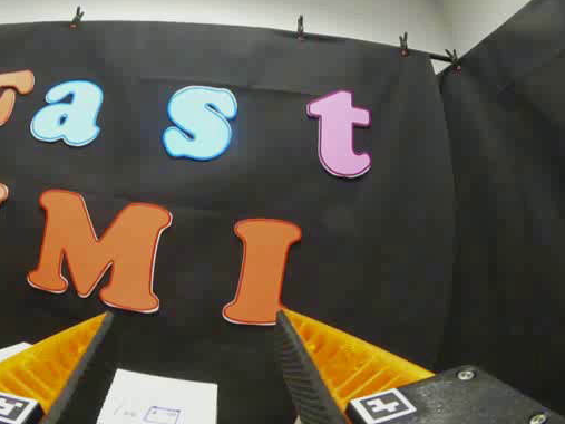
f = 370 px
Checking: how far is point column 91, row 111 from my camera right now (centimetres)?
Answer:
78.1 centimetres.
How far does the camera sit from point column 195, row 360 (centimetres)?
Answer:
It's 73.8 centimetres away.
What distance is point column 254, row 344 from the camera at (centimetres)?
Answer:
I'd say 77.1 centimetres.
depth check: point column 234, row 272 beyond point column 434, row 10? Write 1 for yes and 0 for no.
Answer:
0
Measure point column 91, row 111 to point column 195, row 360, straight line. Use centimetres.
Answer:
The distance is about 75.4 centimetres.
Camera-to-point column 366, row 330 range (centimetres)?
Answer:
The camera is 81.6 centimetres from point column 366, row 330.
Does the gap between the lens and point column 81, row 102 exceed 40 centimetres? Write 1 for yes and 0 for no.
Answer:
1
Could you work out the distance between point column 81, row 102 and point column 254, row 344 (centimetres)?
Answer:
Roughly 82.0 centimetres in a straight line.
